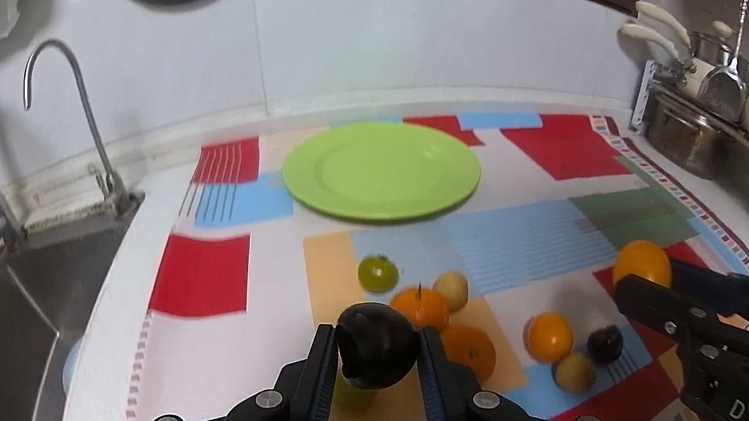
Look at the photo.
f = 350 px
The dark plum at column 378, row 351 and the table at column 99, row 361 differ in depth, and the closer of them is the dark plum.
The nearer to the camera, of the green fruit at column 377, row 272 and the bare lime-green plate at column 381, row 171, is the green fruit.
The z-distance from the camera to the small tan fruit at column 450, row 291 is 23 cm.
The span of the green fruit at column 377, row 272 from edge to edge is 3 cm.
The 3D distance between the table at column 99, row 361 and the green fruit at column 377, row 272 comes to 24 cm.
